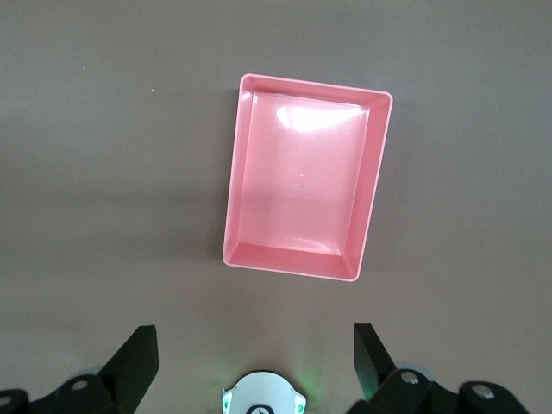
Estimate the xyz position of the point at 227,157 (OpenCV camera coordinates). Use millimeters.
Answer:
(-98, -98, 644)

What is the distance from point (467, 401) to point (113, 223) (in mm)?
707

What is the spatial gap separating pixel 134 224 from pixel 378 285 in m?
0.52

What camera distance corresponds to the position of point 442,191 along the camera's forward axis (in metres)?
0.65

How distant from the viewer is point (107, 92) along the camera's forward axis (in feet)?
2.05

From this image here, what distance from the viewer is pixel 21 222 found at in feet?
2.25

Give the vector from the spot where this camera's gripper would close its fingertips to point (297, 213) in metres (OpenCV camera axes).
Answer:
(0.049, -0.050, 0.500)

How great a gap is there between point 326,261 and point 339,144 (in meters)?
0.23

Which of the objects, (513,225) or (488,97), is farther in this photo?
(513,225)

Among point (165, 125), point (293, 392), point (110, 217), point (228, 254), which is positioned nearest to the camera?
point (228, 254)

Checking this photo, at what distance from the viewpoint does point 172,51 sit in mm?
606

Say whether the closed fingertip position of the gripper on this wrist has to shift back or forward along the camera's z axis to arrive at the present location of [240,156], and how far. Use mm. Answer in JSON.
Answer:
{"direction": "forward", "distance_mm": 430}

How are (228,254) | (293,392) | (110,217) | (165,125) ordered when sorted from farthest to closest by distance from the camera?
(293,392) > (110,217) > (165,125) > (228,254)

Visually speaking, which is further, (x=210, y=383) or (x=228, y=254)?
(x=210, y=383)

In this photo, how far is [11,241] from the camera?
2.290ft

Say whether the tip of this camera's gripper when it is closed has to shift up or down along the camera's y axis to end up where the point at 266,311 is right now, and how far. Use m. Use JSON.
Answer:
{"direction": "down", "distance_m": 0.162}

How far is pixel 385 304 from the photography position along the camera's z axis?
70.1 cm

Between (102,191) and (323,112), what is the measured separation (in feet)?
1.52

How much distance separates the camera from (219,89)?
0.62 metres

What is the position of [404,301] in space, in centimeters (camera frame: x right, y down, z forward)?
(26.7, 19.6, 69.8)

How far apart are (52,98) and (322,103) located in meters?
0.51

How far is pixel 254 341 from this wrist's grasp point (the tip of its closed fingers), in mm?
613

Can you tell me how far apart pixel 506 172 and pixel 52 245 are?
92.8cm

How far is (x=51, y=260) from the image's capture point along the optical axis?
27.74 inches

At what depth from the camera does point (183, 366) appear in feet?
2.46

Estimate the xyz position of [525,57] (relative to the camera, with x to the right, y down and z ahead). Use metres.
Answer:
(0.440, -0.268, 0.588)

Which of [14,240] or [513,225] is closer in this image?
[513,225]
